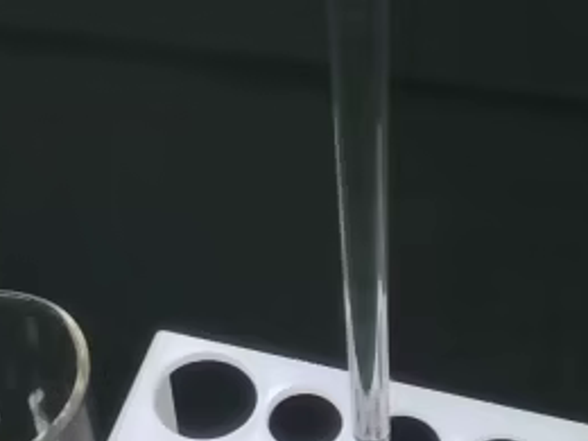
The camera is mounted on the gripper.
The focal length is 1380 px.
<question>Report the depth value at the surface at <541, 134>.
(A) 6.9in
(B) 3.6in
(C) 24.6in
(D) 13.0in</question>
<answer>C</answer>
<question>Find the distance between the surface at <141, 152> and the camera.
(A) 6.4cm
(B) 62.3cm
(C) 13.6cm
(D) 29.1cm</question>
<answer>B</answer>
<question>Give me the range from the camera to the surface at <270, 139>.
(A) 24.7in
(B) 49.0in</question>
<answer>A</answer>
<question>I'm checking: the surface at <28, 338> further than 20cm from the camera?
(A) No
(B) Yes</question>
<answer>B</answer>
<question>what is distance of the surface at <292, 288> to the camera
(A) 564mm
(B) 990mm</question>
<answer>A</answer>
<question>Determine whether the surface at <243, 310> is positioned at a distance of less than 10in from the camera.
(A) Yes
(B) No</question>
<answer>B</answer>
